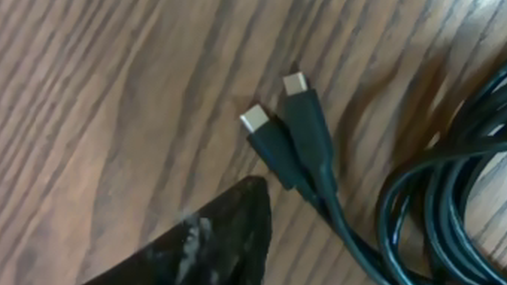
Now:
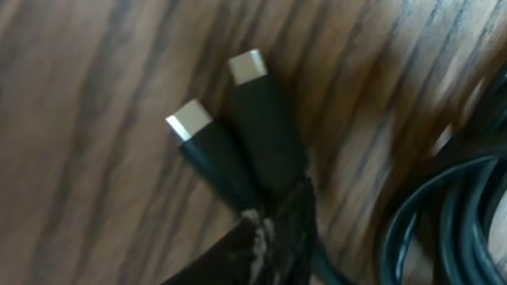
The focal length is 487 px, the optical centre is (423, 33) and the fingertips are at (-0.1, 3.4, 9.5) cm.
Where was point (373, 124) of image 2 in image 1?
[383, 126]
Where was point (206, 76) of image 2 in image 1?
[267, 87]
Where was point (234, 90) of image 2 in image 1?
[285, 98]
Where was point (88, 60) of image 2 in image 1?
[190, 73]
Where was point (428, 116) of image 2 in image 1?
[423, 122]
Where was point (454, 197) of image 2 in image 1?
[434, 185]
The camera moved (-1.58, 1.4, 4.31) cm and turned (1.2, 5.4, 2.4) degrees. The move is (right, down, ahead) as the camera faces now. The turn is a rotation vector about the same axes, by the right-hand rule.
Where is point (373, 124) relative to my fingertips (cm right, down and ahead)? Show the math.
Same point in image 1: (383, 126)
Lens distortion: small
Without the rotation = (383, 126) rotated by (-1.2, -5.4, -2.4) degrees = (340, 140)
Disparity in x = 340 − 373 = -33 px
Pixels from centre = 340 − 423 = -83 px
Depth = (focal length × move right − pixels from centre × move ahead) / disparity = (487 × (-1.58) − (-83) × 4.31) / (-33) = (-769.46 − (-357.73)) / (-33) = -411.73 / (-33) = 12.5 cm
Right of the camera = (x − centre x) × depth / focal length = (373 − 423) × 12.5 / 487 = -1.3 cm
Down from the camera = (y − centre y) × depth / focal length = (124 − 33) × 12.5 / 487 = 2.3 cm
Offset = (right, down, depth) − fingertips = (-1.3, 2.3, 12.5) − (-0.1, 3.4, 9.5) = (-1.2, -1.1, 3.0) cm
Is that point where the fingertips would close? no
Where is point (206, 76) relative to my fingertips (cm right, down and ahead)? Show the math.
Same point in image 1: (267, 87)
Lens distortion: small
Without the rotation = (267, 87) rotated by (-1.2, -5.4, -2.4) degrees = (217, 107)
Disparity in y = 107 − 76 = 31 px
Pixels from centre = 107 − 33 = 74 px
Depth = (focal length × move down − pixels from centre × move ahead) / disparity = (487 × 1.4 − 74 × 4.31) / 31 = (681.8 − 318.94) / 31 = 362.86 / 31 = 11.7 cm
Right of the camera = (x − centre x) × depth / focal length = (206 − 423) × 11.7 / 487 = -5.2 cm
Down from the camera = (y − centre y) × depth / focal length = (76 − 33) × 11.7 / 487 = 1.0 cm
Offset = (right, down, depth) − fingertips = (-5.2, 1.0, 11.7) − (-0.1, 3.4, 9.5) = (-5.1, -2.4, 2.2) cm
Is that point where the fingertips would close? no
